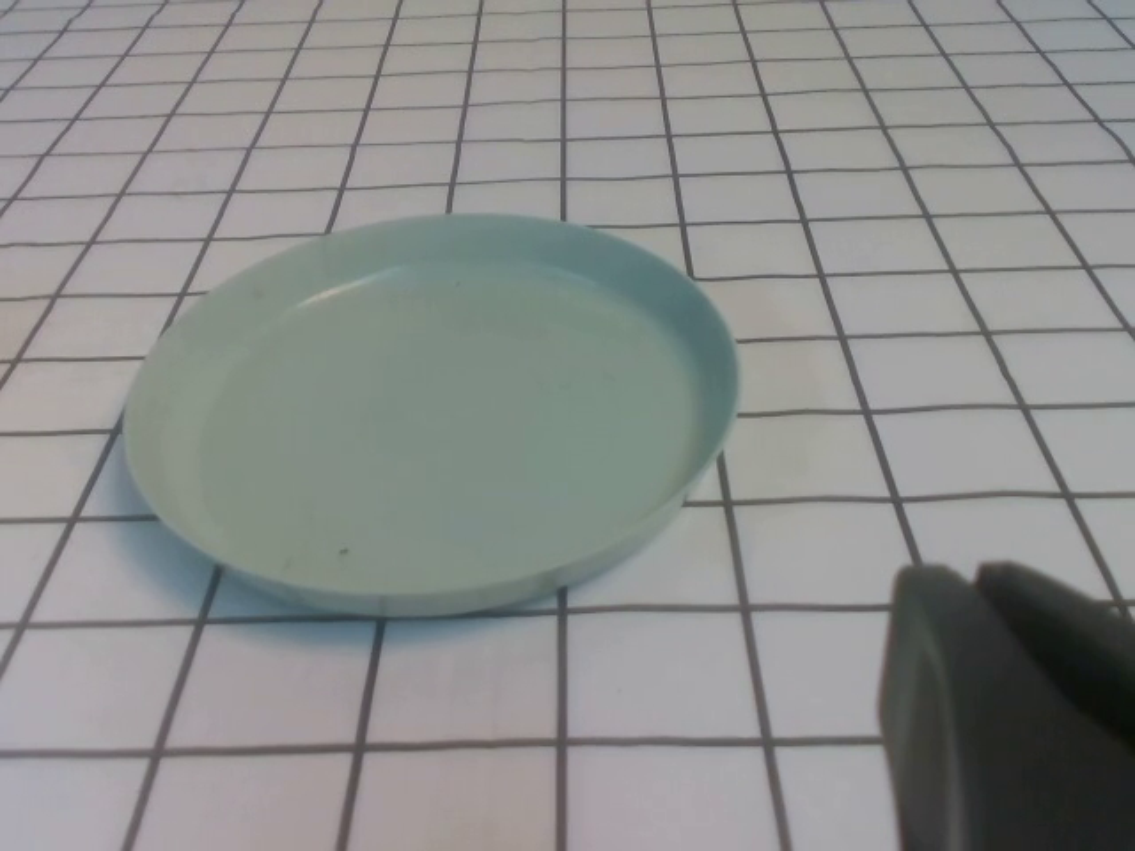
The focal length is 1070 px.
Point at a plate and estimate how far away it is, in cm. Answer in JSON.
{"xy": [444, 415], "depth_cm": 35.1}
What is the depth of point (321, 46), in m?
0.642
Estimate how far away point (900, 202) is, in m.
0.458
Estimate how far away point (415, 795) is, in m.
0.251
